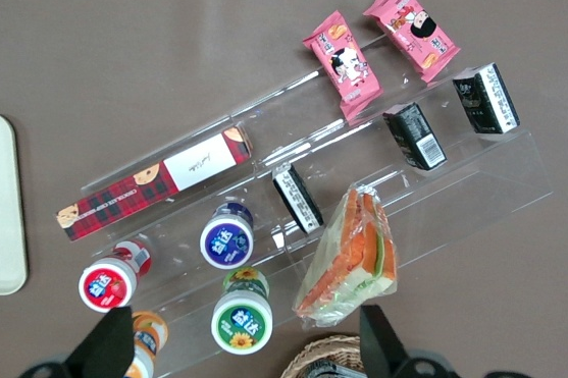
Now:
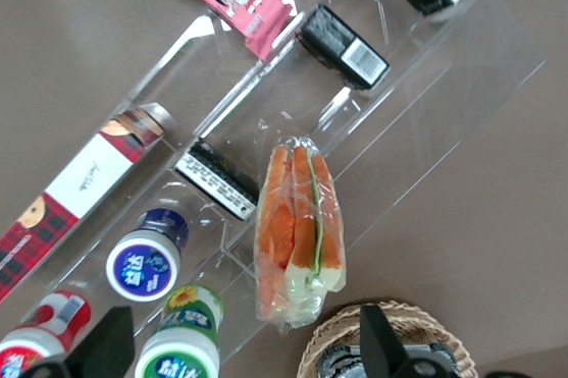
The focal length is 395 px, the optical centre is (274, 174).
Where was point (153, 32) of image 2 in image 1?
[269, 70]
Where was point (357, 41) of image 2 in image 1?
[430, 135]
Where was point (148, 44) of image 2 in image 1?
[261, 78]
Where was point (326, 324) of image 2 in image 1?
[318, 343]
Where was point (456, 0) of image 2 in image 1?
[504, 131]
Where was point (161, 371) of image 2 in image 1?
[234, 317]
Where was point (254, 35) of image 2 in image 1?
[350, 102]
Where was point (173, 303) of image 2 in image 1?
[240, 276]
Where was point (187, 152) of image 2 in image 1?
[286, 170]
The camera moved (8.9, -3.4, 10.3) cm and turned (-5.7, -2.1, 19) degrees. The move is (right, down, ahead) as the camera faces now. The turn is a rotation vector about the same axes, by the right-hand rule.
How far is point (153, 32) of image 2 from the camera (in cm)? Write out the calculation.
In image 1: (269, 70)
Lens distortion: small
Corrected for the turn = (269, 70) rotated by (5.7, 2.1, -19) degrees = (242, 33)
Parallax in x = 242 - 153 = 89 px
Pixels from centre = 242 - 274 = -32 px
Depth = (focal length × move right - pixels from centre × move ahead) / parallax = (395 × 8.9 - (-32) × 10.3) / 89 = (3515.5 - (-329.6)) / 89 = 3845.1 / 89 = 43.2 cm
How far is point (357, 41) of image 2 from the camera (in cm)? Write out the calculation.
In image 1: (430, 135)
Lens distortion: small
Corrected for the turn = (430, 135) rotated by (5.7, 2.1, -19) degrees = (422, 41)
Parallax in x = 422 - 357 = 65 px
Pixels from centre = 422 - 274 = 148 px
Depth = (focal length × move right - pixels from centre × move ahead) / parallax = (395 × 8.9 - 148 × 10.3) / 65 = (3515.5 - 1524.4) / 65 = 1991.1 / 65 = 30.6 cm
